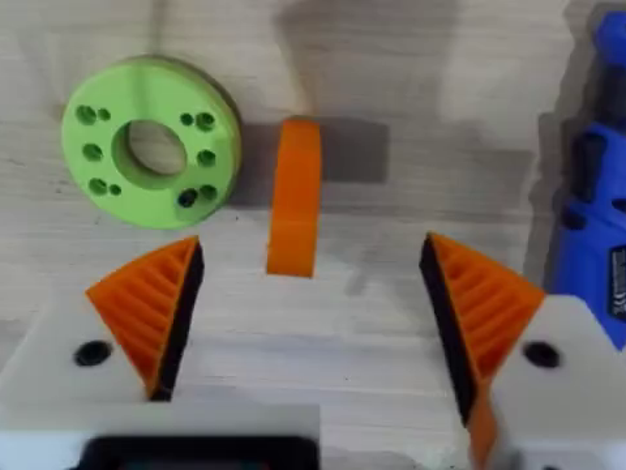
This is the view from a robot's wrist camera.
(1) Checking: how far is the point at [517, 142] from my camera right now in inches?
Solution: 10.2 inches
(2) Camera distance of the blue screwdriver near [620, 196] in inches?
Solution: 9.2 inches
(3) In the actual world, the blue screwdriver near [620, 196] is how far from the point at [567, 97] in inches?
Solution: 2.2 inches
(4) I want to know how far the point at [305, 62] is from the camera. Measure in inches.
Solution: 9.3 inches
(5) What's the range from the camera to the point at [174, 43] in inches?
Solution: 9.1 inches
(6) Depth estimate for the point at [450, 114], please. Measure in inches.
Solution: 9.9 inches
